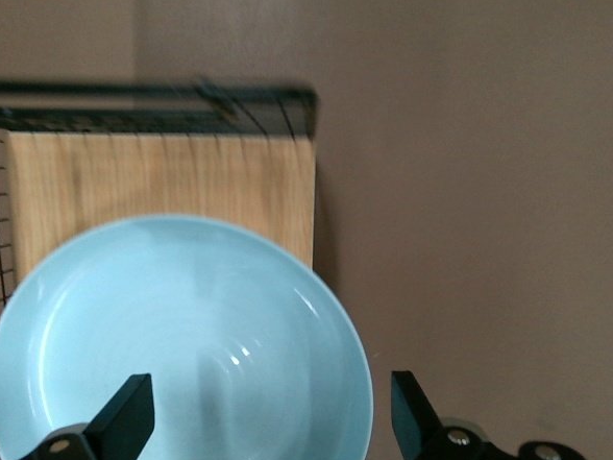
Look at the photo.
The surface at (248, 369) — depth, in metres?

0.205 metres.

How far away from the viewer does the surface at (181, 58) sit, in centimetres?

34.2 centimetres.

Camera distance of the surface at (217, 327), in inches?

8.0 inches.

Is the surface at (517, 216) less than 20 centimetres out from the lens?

Nope.

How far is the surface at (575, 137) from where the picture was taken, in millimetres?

348 millimetres.

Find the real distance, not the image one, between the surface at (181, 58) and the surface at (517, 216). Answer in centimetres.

32.3 centimetres.

